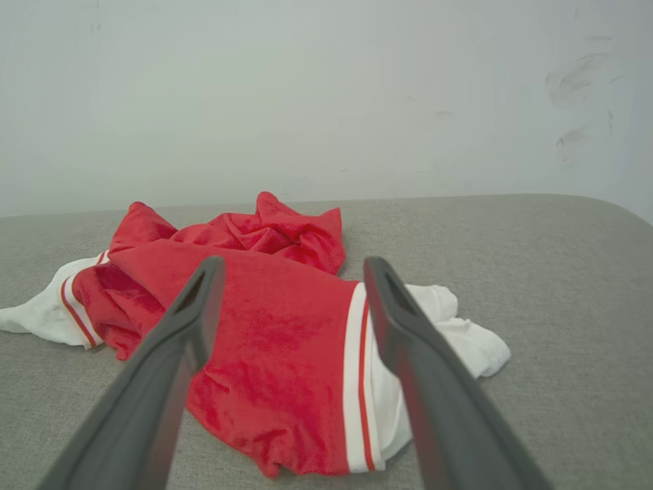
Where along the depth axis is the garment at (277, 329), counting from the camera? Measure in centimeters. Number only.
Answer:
24.6
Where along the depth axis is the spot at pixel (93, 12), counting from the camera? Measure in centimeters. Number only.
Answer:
50.8
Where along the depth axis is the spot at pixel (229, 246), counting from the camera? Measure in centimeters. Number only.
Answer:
34.5
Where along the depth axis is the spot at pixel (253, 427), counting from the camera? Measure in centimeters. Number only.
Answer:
19.3
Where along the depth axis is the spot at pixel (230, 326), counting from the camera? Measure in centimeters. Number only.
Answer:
24.5
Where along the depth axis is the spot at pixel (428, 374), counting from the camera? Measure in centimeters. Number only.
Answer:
7.5
